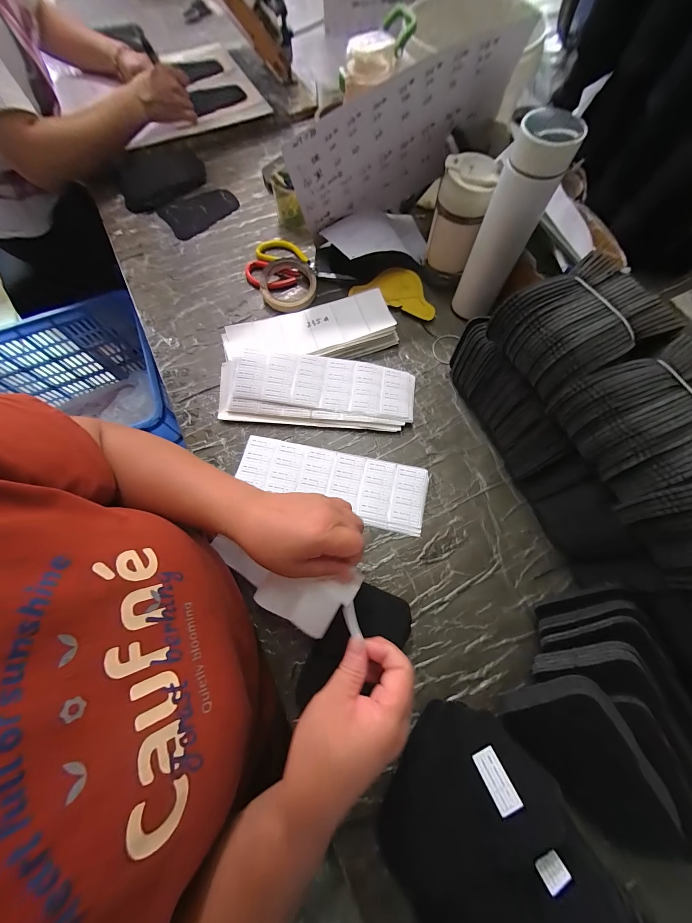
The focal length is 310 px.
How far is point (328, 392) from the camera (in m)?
0.43
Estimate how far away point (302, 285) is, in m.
0.51
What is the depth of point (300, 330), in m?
0.47
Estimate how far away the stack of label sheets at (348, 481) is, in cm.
41.4
